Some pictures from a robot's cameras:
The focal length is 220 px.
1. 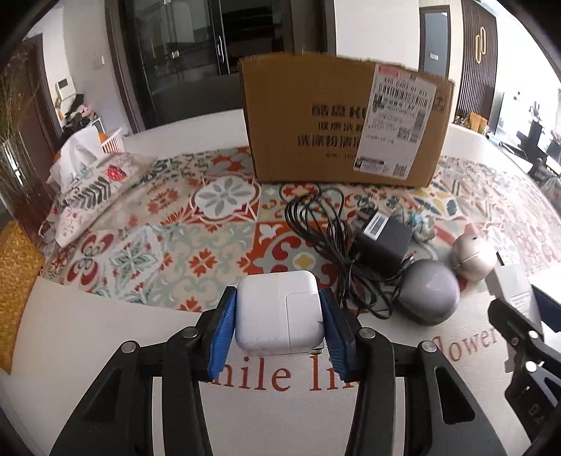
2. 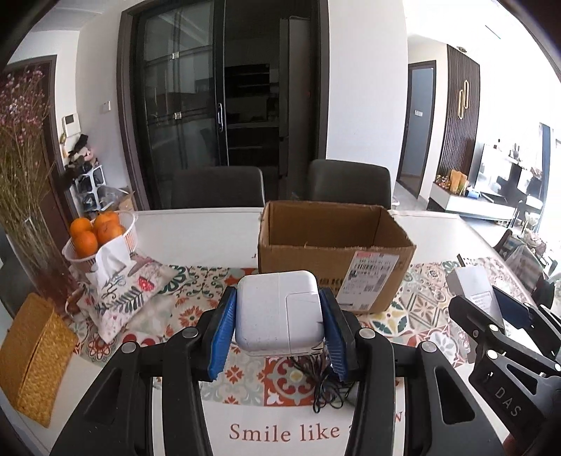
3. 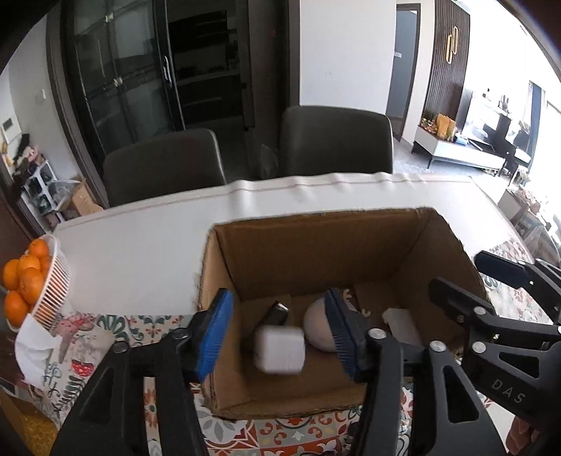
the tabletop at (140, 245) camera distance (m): 0.363
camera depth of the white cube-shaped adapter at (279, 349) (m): 0.194
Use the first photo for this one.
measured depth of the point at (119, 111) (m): 1.142
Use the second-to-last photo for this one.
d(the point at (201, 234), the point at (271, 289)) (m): 0.527
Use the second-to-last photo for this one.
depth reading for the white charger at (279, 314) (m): 0.099
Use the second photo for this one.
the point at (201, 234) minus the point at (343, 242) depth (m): 0.152
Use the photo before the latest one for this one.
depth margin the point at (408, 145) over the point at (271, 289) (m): 2.900
